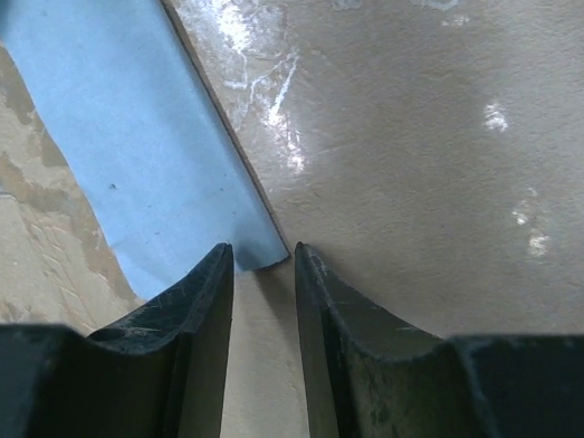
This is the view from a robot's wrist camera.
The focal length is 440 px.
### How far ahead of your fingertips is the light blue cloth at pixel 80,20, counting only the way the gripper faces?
Roughly 7 cm ahead of the tips.

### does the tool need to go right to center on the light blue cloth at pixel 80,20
no

